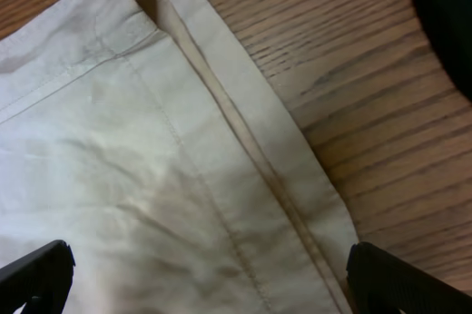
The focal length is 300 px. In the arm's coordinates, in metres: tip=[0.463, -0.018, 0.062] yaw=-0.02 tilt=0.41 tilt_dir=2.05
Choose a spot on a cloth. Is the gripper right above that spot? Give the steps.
Cloth: at (114, 142)
Spot straight below the gripper: (235, 203)
Gap right in the picture ≈ -0.074 m
Gap up in the picture ≈ 0.033 m
Picture right, in the arm's axes = (cos(yaw), sin(yaw)) = (cos(-0.02), sin(-0.02)) = (1.000, -0.020)
Picture up, in the arm's axes = (-sin(yaw), cos(yaw)) = (0.020, 1.000)
Move = gap right × picture right + gap up × picture up = -0.074 × (1.000, -0.020) + 0.033 × (0.020, 1.000) = (-0.073, 0.034) m
Goal = tip + move = (0.463, -0.018) + (-0.073, 0.034) = (0.390, 0.016) m
Distance to move = √((-0.073)² + 0.034²) = 0.081 m
Lined up (within 0.02 m)? 0.081 ≥ 0.02, so no
